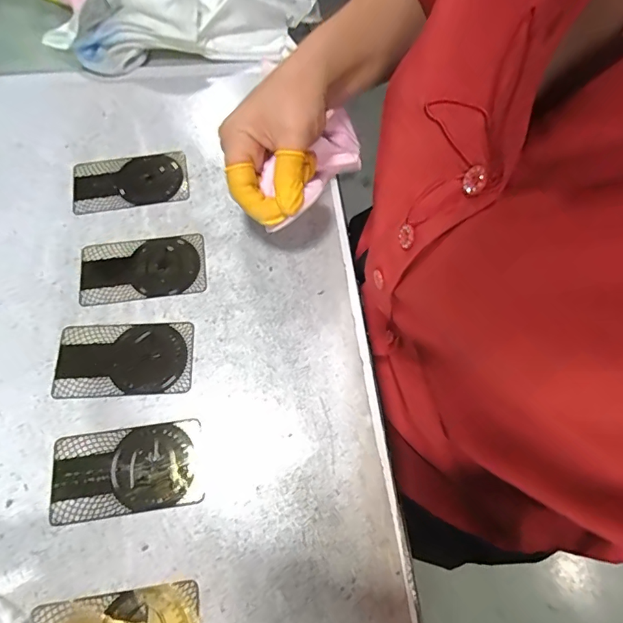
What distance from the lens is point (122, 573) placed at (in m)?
0.25

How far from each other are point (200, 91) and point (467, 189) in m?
0.31

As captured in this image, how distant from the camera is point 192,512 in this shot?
266 mm

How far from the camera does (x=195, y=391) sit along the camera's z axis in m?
0.30

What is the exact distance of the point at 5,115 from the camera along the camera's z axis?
0.39m

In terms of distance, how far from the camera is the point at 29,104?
399mm

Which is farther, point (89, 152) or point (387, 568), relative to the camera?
point (89, 152)

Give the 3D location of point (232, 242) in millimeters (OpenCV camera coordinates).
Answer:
(-58, -51, 342)

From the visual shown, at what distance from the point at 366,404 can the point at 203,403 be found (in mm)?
103

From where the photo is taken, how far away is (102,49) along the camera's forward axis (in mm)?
400

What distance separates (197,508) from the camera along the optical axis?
0.877 ft

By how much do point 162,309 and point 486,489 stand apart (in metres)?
0.28

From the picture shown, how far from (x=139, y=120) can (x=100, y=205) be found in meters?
0.09

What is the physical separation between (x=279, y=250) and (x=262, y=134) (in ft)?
0.27

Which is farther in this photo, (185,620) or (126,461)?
(126,461)

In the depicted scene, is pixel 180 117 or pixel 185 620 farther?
pixel 180 117

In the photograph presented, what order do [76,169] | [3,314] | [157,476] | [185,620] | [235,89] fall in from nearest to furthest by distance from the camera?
[185,620]
[157,476]
[3,314]
[76,169]
[235,89]

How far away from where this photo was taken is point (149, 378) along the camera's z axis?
0.980ft

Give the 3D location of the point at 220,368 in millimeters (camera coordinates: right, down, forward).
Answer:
(-59, 37, 302)

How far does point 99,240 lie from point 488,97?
0.28m

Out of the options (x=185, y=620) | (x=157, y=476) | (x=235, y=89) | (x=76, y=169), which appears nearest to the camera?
(x=185, y=620)

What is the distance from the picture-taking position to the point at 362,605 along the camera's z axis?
0.816ft

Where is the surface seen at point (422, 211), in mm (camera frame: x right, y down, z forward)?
(53, -48, 223)
